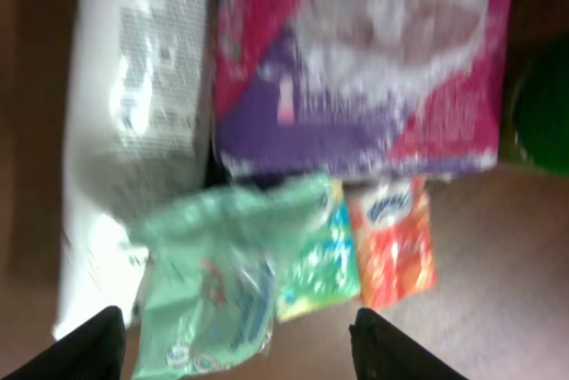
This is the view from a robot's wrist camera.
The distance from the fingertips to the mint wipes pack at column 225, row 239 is 5.5 cm.
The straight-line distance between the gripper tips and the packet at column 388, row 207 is 14.1 cm.
